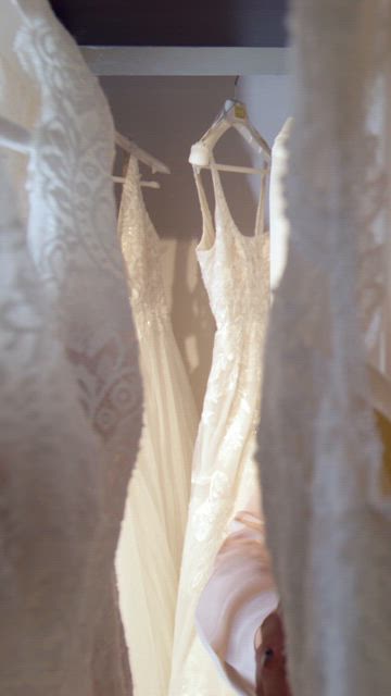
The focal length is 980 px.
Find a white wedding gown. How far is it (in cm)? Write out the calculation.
Pixel: (222, 423)
Endpoints: (196, 693), (213, 166)
Size in pixels = sqrt((213 - 196)^2 + (693 - 166)^2) = 527 px
Actual size ≈ 140.5 cm
Depth = focal length * actual size / size in pixels = 980 * 140.5 / 527 = 261.3 cm
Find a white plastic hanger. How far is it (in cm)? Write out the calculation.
Pixel: (219, 128)
Endpoints: (189, 160), (254, 127)
Size in pixels = sqrt((254 - 189)^2 + (160 - 127)^2) = 73 px
Actual size ≈ 19.2 cm
Depth = focal length * actual size / size in pixels = 980 * 19.2 / 73 = 257.8 cm
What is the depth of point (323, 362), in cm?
151.8
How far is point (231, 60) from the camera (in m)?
2.017
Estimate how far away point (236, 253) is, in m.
2.709
